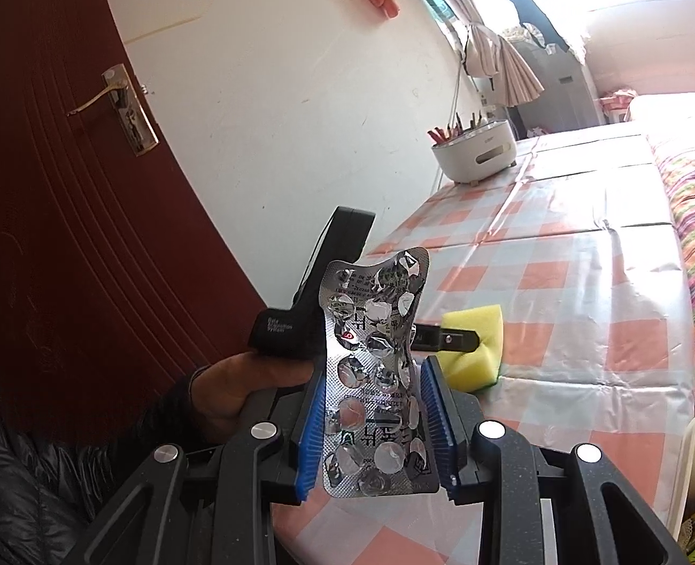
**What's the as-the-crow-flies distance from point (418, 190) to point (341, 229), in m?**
0.966 m

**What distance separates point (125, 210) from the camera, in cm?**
44.7 cm

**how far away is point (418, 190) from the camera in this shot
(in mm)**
1116 mm

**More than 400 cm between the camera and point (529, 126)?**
no

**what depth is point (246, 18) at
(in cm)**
69.2 cm

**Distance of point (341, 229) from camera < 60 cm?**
yes

